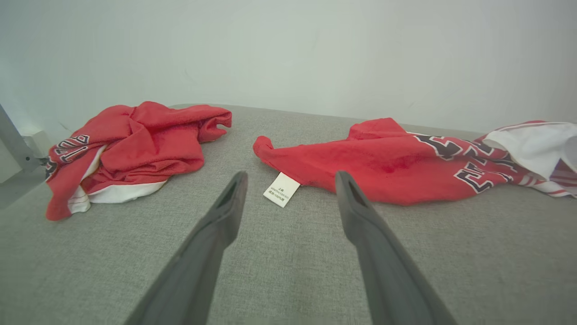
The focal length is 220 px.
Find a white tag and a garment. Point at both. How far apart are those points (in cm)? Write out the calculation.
White tag: pixel (281, 190), depth: about 23.3 cm
Garment: pixel (135, 146), depth: about 23.1 cm
Difference in the image plane: about 16.5 cm
Depth difference = 23.3 - 23.1 = 0.2 cm
Total distance = sqrt(difference in the image plane^2 + depth difference^2) = sqrt(16.5^2 + 0.2^2) = 16.5 cm
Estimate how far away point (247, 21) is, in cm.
50.6
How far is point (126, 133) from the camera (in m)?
0.234
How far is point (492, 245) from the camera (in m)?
0.202
